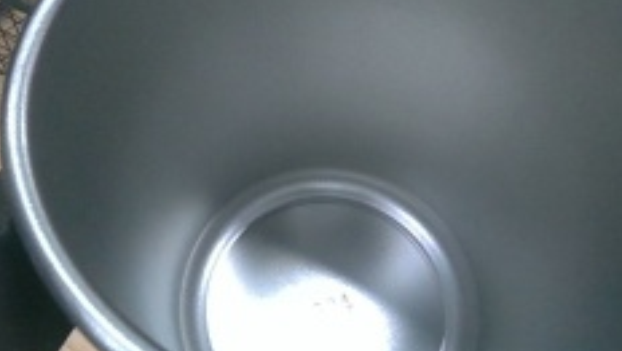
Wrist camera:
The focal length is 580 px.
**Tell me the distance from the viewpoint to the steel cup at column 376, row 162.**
0.129 meters.

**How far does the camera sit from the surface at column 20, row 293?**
0.069 meters.

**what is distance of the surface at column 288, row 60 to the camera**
0.107 meters.

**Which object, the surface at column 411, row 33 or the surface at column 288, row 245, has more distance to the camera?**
The surface at column 288, row 245.

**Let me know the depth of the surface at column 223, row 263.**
0.123 meters.

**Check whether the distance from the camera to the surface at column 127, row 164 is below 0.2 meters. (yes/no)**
Yes.

